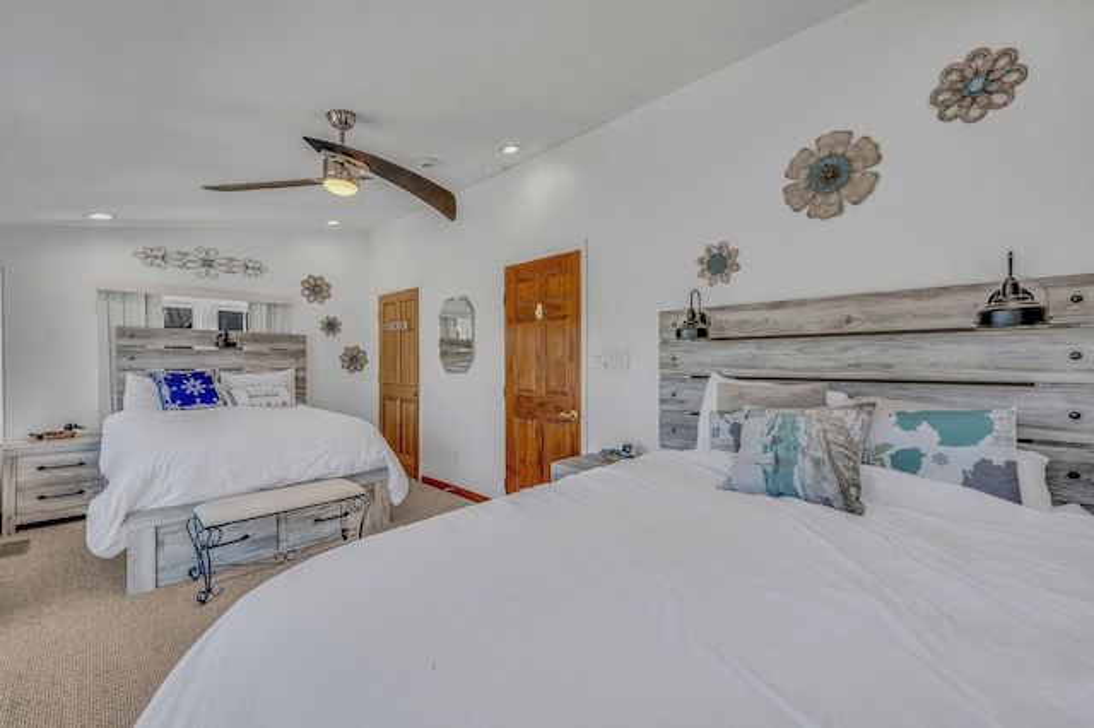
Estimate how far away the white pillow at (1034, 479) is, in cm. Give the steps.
Edge pixels: (1032, 450), (1037, 509)
True size ≈ 19.4 cm
Size in pixels = √((1037 − 1032)² + (509 − 450)²) = 59 px
Focal length ≈ 490 px
Depth = focal length × true size / size in pixels = 490 × 19.4 / 59 = 161.1 cm
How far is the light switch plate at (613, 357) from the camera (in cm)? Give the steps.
Edge pixels: (591, 359), (630, 359)
True size ≈ 24.9 cm
Size in pixels = 630 − 591 = 39 px
Depth = focal length × true size / size in pixels = 490 × 24.9 / 39 = 312.8 cm
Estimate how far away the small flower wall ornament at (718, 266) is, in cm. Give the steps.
Edge pixels: (719, 241), (719, 284)
True size ≈ 23.4 cm
Size in pixels = 284 − 241 = 43 px
Depth = focal length × true size / size in pixels = 490 × 23.4 / 43 = 266.7 cm
